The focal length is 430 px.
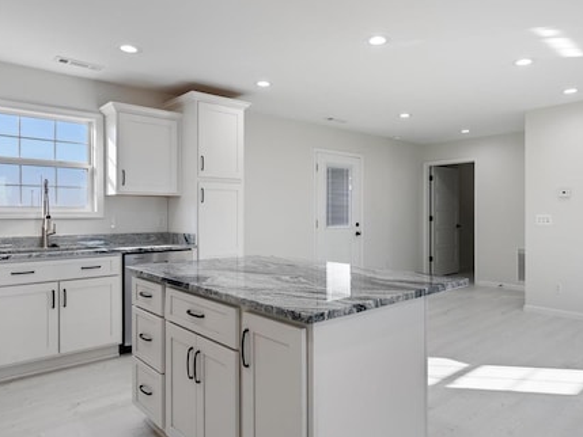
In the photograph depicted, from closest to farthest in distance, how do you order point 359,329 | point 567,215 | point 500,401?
point 359,329, point 500,401, point 567,215

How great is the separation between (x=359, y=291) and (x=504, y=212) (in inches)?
228

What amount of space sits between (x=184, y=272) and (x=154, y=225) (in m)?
2.50

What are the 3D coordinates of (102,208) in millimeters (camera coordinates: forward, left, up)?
(4309, 1806, 98)

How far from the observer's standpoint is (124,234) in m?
4.42

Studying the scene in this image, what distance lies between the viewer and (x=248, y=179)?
17.7 ft

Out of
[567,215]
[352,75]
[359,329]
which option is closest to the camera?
[359,329]

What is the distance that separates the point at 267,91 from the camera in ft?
14.9

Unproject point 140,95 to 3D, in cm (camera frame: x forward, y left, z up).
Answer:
(457, 154, 127)

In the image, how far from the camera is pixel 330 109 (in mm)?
5243

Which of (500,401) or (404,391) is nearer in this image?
(404,391)

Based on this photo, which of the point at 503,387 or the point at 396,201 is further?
the point at 396,201

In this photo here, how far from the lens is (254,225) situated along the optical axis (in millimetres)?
5465

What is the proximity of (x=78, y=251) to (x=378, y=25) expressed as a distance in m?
2.86

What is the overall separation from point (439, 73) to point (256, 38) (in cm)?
171

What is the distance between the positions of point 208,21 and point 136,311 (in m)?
1.90

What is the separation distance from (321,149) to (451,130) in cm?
207

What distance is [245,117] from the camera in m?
5.39

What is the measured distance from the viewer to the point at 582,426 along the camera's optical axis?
7.53 ft

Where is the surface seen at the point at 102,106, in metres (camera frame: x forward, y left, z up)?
(4.26, 1.79, 1.07)

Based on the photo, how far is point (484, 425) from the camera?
2374 mm

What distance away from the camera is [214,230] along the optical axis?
4.36m

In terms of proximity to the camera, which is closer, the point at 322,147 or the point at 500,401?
the point at 500,401
